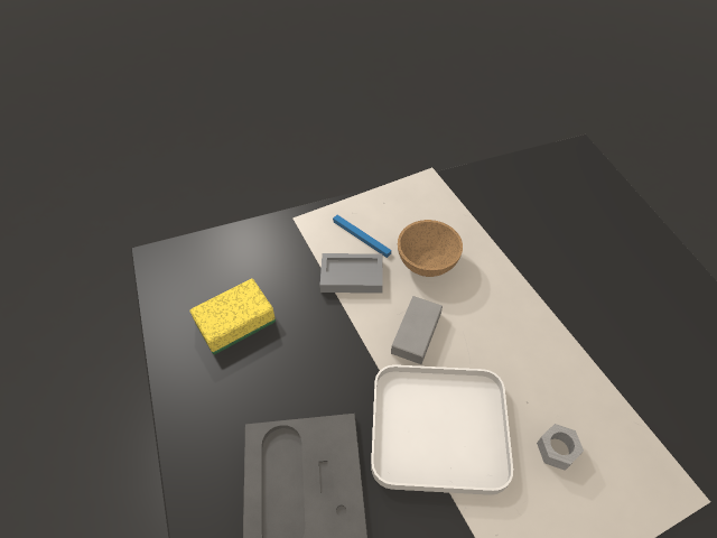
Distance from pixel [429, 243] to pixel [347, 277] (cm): 13
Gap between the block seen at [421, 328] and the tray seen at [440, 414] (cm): 1
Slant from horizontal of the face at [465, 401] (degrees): 0
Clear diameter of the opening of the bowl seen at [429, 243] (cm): 8
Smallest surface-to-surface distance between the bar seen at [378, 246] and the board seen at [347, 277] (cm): 1
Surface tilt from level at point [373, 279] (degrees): 2
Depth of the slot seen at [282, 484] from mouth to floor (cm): 1
